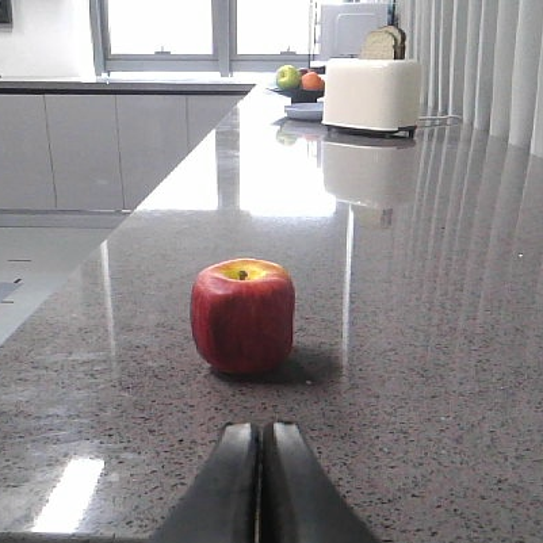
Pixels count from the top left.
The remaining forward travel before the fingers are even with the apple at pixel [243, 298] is 11 in.
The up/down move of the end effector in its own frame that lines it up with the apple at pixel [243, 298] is 3 in down.
